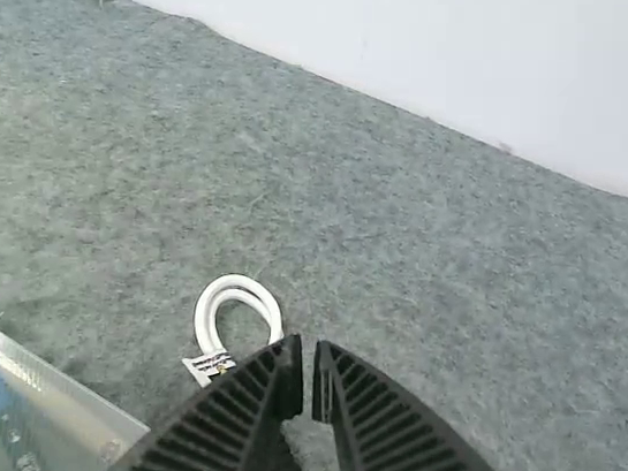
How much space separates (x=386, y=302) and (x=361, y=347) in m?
0.032

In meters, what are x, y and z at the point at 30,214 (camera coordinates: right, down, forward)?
(-0.152, -0.011, 0.291)

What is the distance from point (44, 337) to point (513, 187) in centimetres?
30.3

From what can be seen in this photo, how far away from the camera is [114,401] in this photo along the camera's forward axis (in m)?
0.233

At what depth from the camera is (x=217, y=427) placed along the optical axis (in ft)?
0.311

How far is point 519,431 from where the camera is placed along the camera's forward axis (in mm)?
246

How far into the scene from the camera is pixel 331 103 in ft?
1.313

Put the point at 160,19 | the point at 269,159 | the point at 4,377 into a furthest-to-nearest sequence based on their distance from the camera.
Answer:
the point at 160,19, the point at 269,159, the point at 4,377

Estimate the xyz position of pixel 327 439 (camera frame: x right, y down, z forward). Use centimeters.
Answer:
(0.6, 9.2, 23.2)

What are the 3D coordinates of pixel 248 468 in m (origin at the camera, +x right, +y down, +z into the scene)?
(-0.011, 0.040, 0.090)

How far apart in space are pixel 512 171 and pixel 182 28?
0.946 feet

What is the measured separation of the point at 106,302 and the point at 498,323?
8.13 inches

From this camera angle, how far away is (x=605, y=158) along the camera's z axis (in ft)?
1.234

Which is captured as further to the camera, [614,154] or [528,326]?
[614,154]

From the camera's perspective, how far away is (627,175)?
377 millimetres

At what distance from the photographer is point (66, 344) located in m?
0.247

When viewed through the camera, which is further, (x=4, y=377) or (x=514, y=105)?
(x=514, y=105)

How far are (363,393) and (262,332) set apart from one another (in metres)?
0.163

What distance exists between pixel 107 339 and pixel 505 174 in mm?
283

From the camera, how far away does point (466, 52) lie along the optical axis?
0.375 m

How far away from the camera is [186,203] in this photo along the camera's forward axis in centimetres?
31.1

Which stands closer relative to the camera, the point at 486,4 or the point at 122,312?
the point at 122,312

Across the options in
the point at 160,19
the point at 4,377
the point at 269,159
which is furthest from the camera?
the point at 160,19
